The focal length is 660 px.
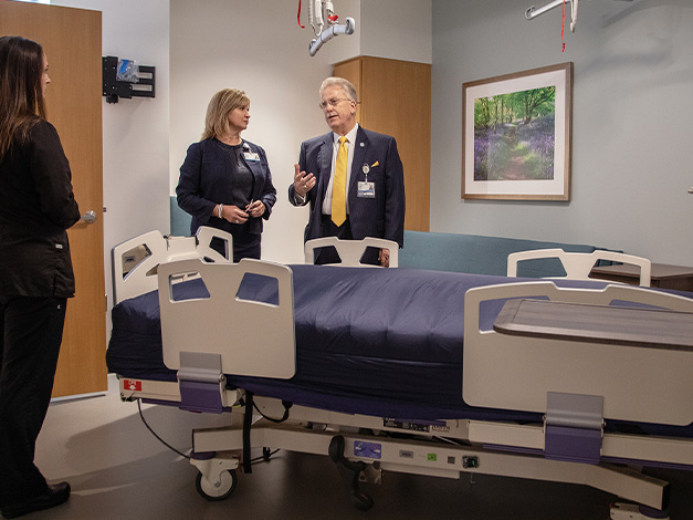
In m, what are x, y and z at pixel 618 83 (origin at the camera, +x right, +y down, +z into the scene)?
(1.80, -1.17, 4.30)

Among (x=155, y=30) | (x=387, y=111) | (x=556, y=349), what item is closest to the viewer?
(x=556, y=349)

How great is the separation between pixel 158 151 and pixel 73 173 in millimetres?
1070

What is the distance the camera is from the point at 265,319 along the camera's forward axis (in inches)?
84.7

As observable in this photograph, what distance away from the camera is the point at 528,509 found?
7.91 ft

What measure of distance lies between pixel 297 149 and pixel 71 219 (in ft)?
11.9

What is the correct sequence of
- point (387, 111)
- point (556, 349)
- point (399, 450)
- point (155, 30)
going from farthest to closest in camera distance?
point (387, 111) > point (155, 30) > point (399, 450) > point (556, 349)

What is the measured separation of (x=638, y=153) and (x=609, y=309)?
295 centimetres

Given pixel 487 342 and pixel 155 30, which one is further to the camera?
pixel 155 30

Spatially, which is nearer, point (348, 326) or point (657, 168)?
point (348, 326)

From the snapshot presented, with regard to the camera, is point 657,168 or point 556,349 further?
point 657,168

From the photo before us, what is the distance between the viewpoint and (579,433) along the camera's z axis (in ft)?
5.95

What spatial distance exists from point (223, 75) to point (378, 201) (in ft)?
8.56

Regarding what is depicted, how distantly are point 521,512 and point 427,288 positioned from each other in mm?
874

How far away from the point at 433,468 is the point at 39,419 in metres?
1.39

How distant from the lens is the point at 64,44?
367 centimetres

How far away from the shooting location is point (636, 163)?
4.23 metres

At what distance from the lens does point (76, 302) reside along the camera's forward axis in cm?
376

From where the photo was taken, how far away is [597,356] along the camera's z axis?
1.78 metres

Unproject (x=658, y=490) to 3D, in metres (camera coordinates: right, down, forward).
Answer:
(0.92, 0.68, 1.94)

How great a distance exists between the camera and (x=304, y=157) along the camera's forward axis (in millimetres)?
3732

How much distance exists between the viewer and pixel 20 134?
2.23 metres

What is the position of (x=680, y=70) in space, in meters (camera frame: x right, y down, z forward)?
(2.01, -1.14, 3.90)
